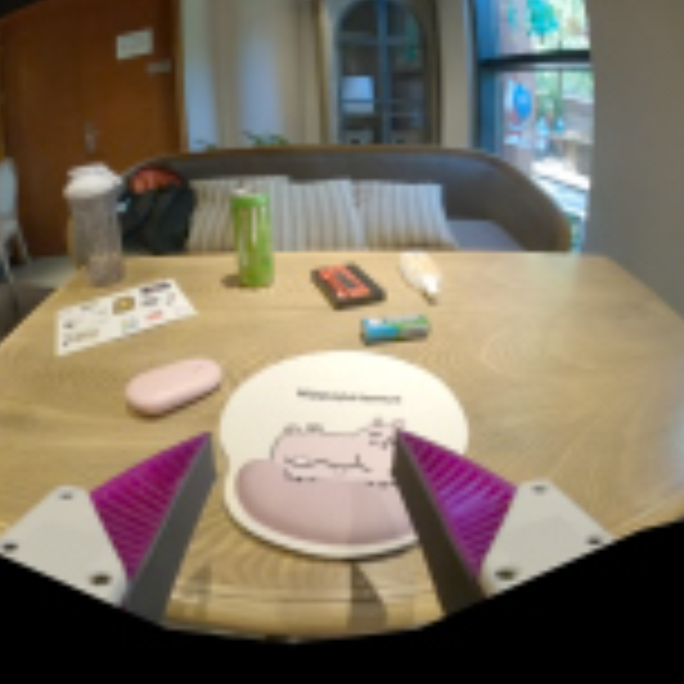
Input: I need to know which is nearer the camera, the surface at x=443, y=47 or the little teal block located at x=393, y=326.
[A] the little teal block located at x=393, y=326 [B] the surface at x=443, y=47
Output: [A] the little teal block located at x=393, y=326
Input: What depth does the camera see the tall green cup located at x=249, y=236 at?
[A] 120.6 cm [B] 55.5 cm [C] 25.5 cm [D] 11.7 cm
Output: [B] 55.5 cm
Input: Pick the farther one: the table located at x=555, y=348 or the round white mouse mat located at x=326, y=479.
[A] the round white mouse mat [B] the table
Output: [B] the table
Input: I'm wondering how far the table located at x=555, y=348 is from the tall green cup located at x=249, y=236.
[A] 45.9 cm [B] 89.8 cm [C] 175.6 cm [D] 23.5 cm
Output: [A] 45.9 cm
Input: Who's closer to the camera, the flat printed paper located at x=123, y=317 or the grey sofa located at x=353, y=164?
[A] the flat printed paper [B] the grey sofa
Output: [A] the flat printed paper
